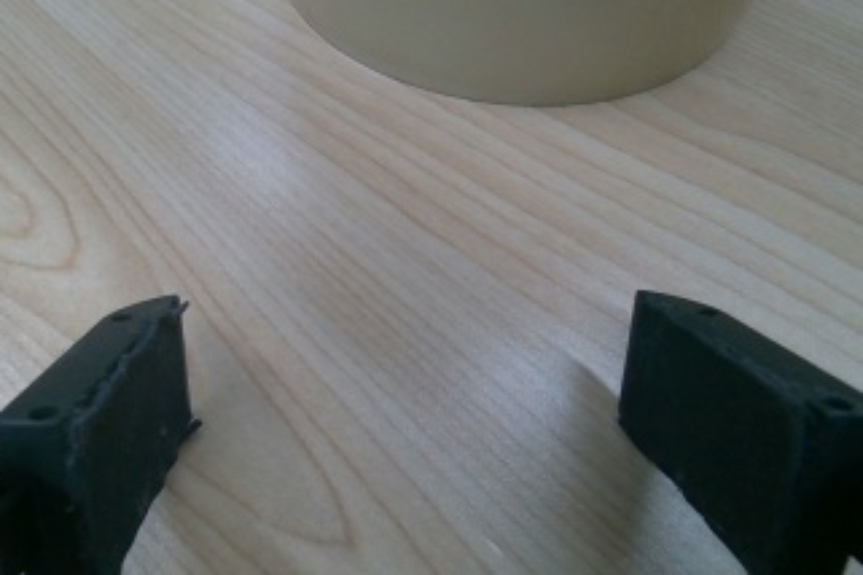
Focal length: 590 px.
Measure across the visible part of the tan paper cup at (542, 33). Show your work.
Real size ≈ 9.8 cm
Edges: (321, 33), (727, 33)
Apparent size = 727 − 321 = 406 px
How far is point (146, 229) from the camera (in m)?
0.121
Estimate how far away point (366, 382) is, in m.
0.105
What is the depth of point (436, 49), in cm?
13.1
